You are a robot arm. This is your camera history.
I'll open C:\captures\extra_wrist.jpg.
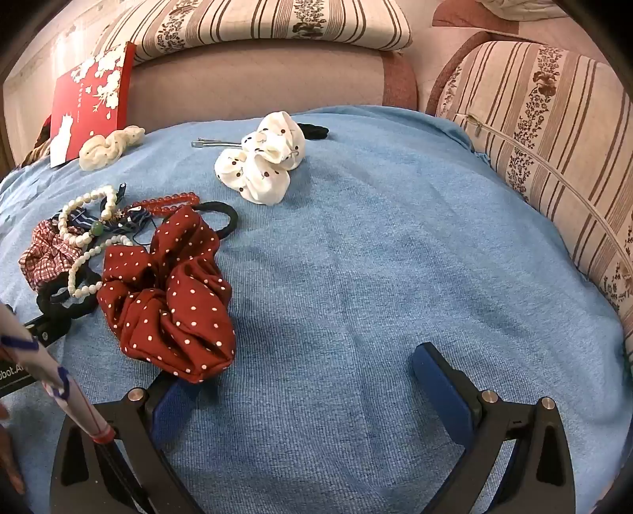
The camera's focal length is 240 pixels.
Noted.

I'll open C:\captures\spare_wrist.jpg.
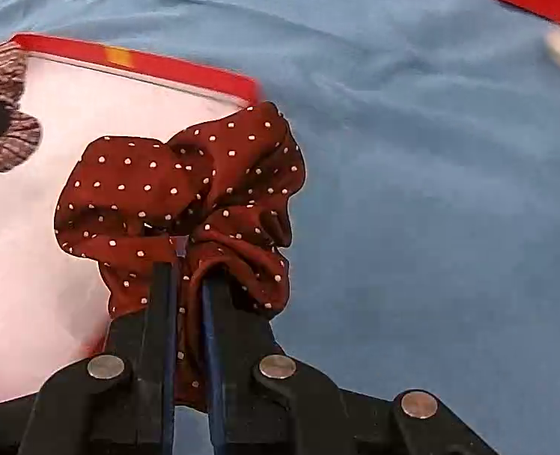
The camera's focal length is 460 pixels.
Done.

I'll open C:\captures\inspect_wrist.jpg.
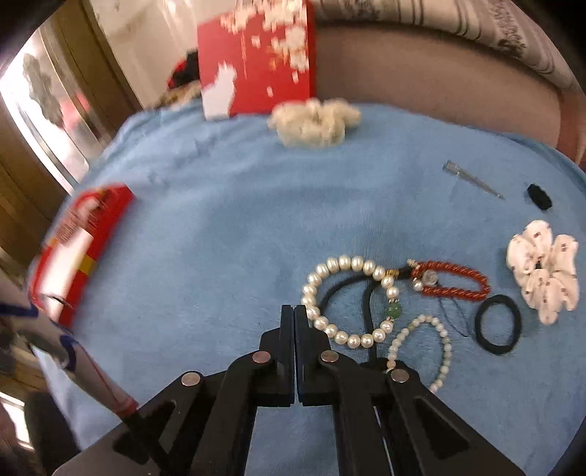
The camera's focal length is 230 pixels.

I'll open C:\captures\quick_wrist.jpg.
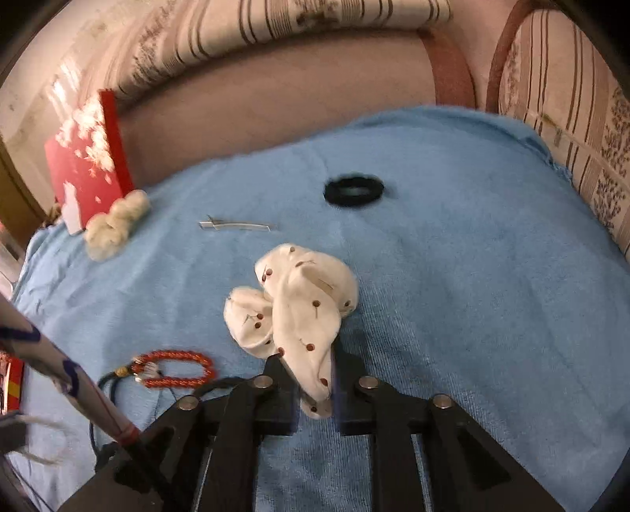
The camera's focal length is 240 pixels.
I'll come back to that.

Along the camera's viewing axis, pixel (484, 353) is 10.7 centimetres out.
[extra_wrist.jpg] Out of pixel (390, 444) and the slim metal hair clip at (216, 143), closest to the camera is pixel (390, 444).
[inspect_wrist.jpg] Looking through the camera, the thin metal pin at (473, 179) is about 18.5 centimetres away.
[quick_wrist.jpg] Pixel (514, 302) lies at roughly 11.7 centimetres from the camera.
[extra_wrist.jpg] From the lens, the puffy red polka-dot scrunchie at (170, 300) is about 8.1 centimetres away.
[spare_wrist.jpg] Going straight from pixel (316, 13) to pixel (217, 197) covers 29.9 centimetres.
